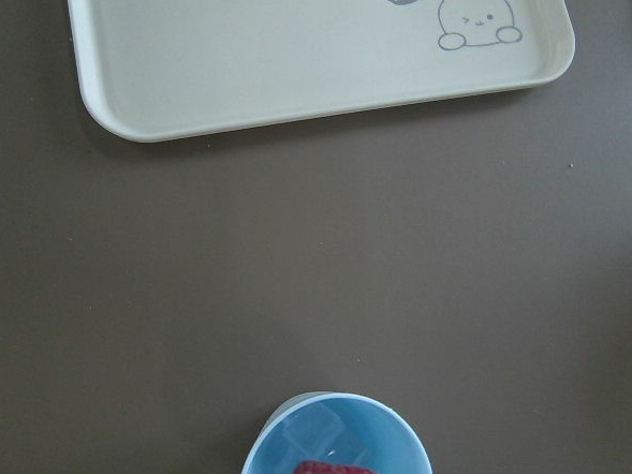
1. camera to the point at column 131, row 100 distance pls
about 29.0 centimetres
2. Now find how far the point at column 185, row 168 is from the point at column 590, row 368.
about 26.9 centimetres
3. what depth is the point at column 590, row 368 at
about 29.9 centimetres
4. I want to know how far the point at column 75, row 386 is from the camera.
about 26.1 centimetres
